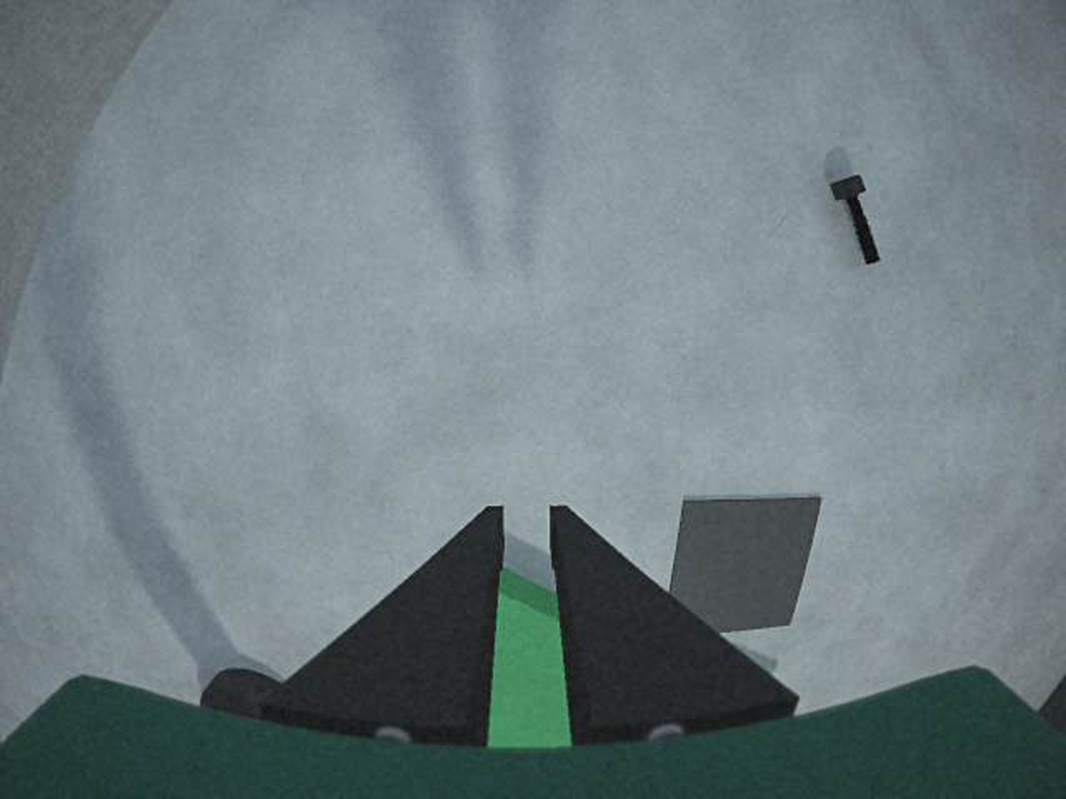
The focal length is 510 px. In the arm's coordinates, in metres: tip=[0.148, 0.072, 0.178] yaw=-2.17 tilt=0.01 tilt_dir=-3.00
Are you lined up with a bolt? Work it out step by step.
Bolt: pixel (858, 220)
Where the gripper would land: (525, 453)
Gap right in the picture ≈ 0.177 m
Gap up in the picture ≈ 0.122 m
Picture right, in the arm's axes = (cos(yaw), sin(yaw)) = (cos(-2.17), sin(-2.17)) = (-0.564, -0.826)
Picture up, in the arm's axes = (-sin(yaw), cos(yaw)) = (0.826, -0.564)
Move = gap right × picture right + gap up × picture up = 0.177 × (-0.564, -0.826) + 0.122 × (0.826, -0.564) = (0.001, -0.215) m
Goal = tip + move = (0.148, 0.072) + (0.001, -0.215) = (0.149, -0.143) m
Length of the move = √(0.001² + (-0.215)²) = 0.215 m
Lined up (within 0.02 m)? 0.215 ≥ 0.02, so no
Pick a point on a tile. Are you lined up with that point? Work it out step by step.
Tile: pixel (743, 560)
Where the gripper would land: (525, 453)
Gap right in the picture ≈ 0.122 m
Gap up in the picture ≈ -0.067 m
Picture right, in the arm's axes = (cos(yaw), sin(yaw)) = (cos(-2.17), sin(-2.17)) = (-0.564, -0.826)
Picture up, in the arm's axes = (-sin(yaw), cos(yaw)) = (0.826, -0.564)
Move = gap right × picture right + gap up × picture up = 0.122 × (-0.564, -0.826) + (-0.067) × (0.826, -0.564) = (-0.124, -0.063) m
Goal = tip + move = (0.148, 0.072) + (-0.124, -0.063) = (0.024, 0.009) m
Length of the move = √((-0.124)² + (-0.063)²) = 0.139 m
Lined up (within 0.02 m)? 0.139 ≥ 0.02, so no
